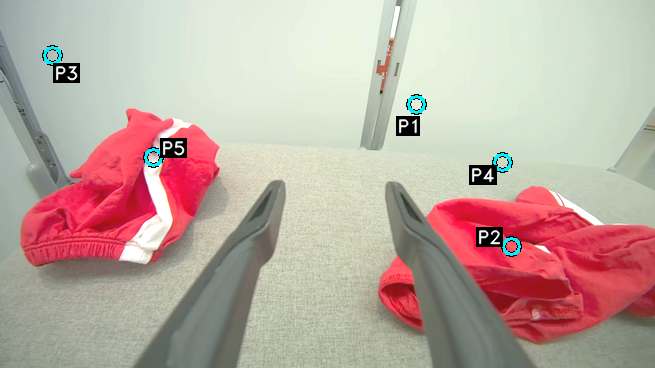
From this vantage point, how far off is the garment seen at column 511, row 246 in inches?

8 inches

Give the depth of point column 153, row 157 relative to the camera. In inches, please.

9 inches

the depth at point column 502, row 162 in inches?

19 inches

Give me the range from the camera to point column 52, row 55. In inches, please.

24 inches

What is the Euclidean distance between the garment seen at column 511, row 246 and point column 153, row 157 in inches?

13 inches

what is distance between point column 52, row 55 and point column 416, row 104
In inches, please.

39 inches

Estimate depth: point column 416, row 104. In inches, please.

29 inches

